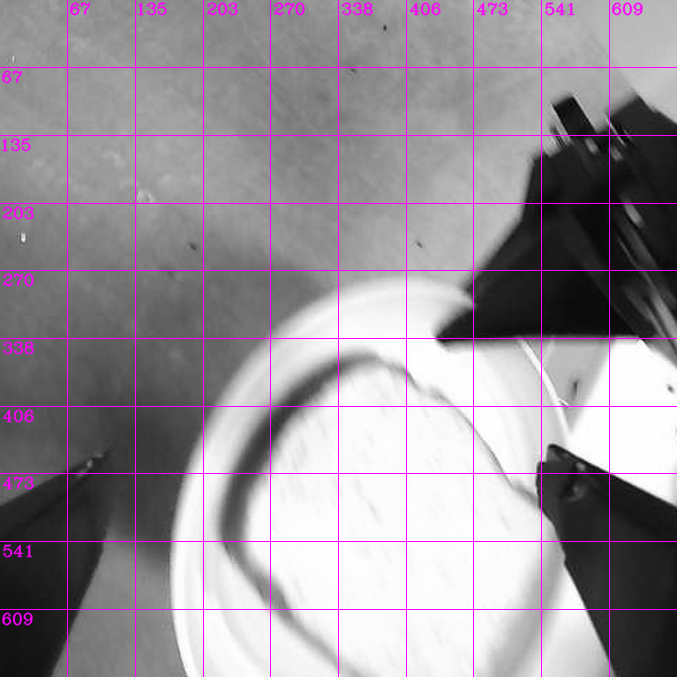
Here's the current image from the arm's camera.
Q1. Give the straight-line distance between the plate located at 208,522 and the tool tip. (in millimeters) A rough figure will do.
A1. 95

